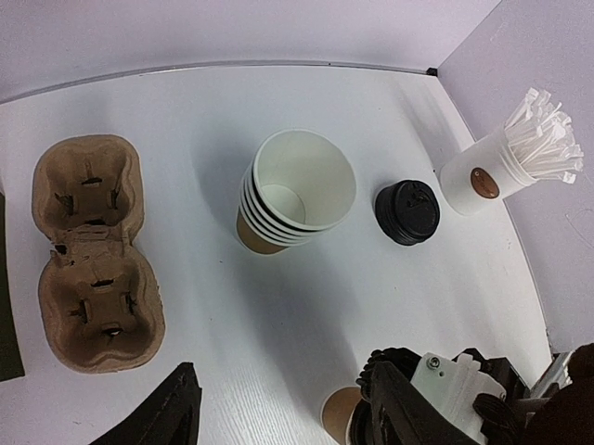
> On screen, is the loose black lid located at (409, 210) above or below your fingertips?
Above.
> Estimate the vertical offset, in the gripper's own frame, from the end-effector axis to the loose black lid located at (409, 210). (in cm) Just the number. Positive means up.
-7.7
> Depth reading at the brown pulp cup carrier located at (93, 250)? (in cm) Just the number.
22.4
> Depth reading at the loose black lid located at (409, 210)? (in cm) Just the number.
40.3
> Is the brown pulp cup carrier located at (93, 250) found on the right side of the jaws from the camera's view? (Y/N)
N.
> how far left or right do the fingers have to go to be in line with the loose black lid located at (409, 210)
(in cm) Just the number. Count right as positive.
+16.3
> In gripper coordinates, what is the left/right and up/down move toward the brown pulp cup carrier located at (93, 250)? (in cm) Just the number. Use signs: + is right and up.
-15.9, -3.3
